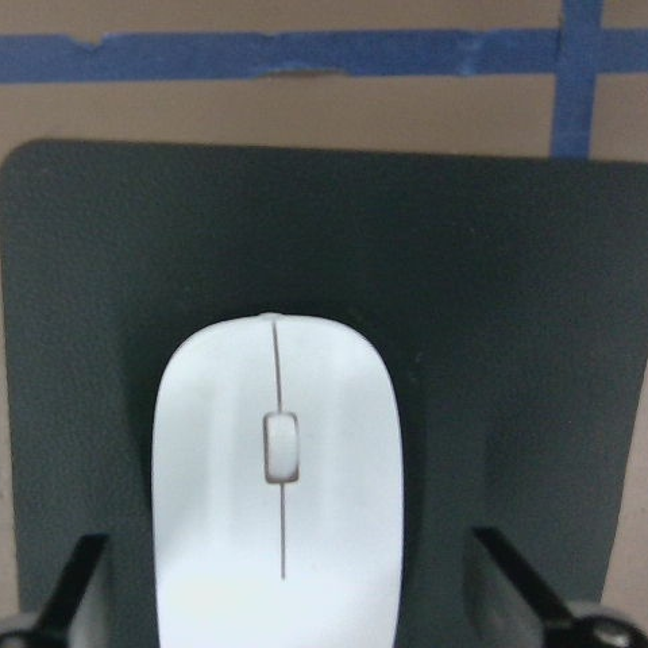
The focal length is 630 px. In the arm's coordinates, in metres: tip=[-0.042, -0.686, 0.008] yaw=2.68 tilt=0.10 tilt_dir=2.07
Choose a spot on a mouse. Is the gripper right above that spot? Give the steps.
Mouse: pixel (278, 466)
Spot straight below the gripper: (285, 550)
Gap right in the image ≈ -0.004 m
Gap up in the image ≈ 0.029 m
Image right, in the arm's axes = (cos(yaw), sin(yaw)) = (cos(2.68), sin(2.68)) = (-0.895, 0.445)
Image up, in the arm's axes = (-sin(yaw), cos(yaw)) = (-0.445, -0.895)
Move = gap right × image right + gap up × image up = -0.004 × (-0.895, 0.445) + 0.029 × (-0.445, -0.895) = (-0.009, -0.028) m
Goal = tip + move = (-0.042, -0.686) + (-0.009, -0.028) = (-0.051, -0.714) m
Length of the move = √((-0.009)² + (-0.028)²) = 0.029 m
Lined up (within 0.02 m)? 0.029 ≥ 0.02, so no
